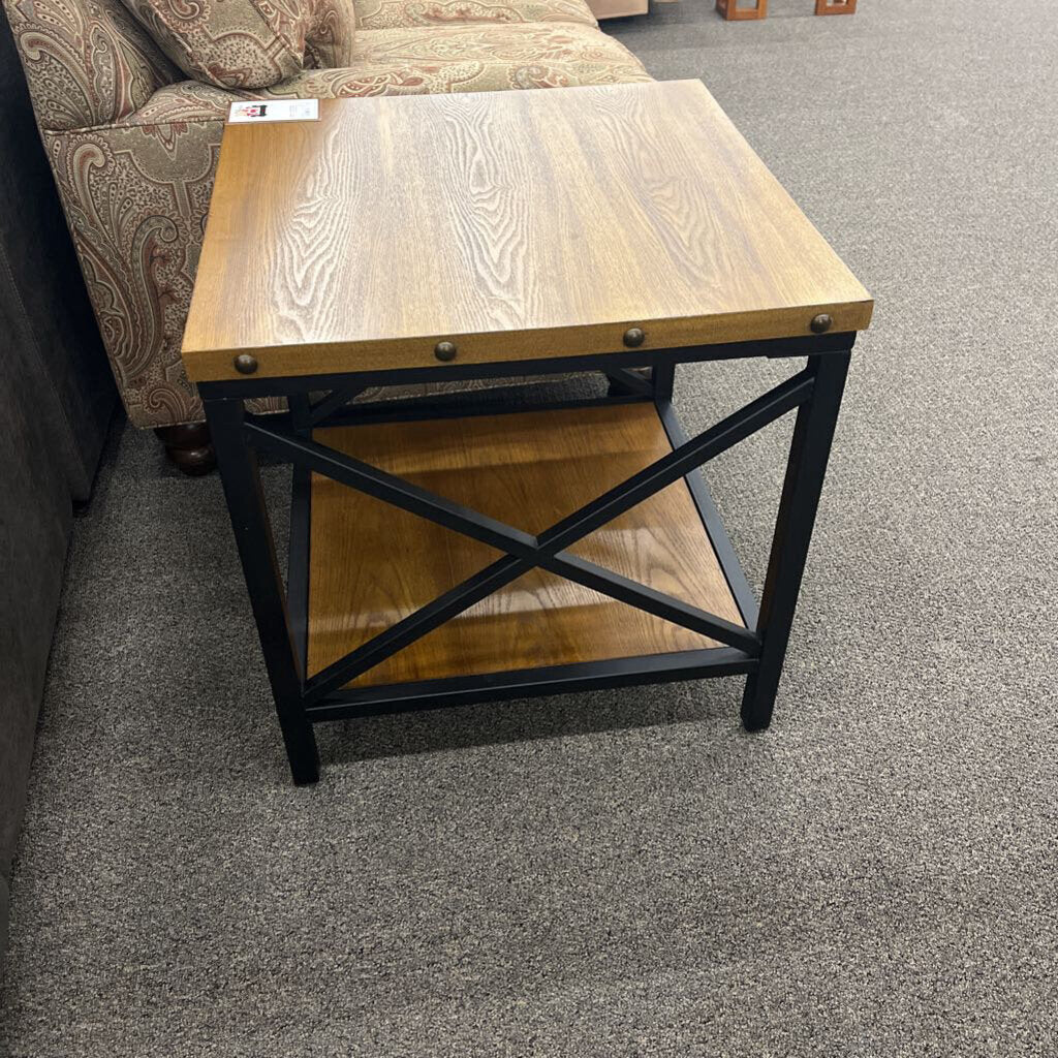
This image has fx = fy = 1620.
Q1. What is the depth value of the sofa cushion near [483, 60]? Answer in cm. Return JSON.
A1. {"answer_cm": 216}

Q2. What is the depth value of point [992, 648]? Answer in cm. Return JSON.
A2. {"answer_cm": 190}

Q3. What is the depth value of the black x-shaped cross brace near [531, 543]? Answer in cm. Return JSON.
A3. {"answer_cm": 158}

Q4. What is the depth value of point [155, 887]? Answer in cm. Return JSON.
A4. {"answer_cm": 165}

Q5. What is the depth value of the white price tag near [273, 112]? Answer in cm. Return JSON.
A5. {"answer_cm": 184}

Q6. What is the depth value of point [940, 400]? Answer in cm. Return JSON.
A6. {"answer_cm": 234}

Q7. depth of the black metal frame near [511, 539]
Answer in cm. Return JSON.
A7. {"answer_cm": 157}

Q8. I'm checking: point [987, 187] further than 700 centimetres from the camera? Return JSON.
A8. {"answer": false}

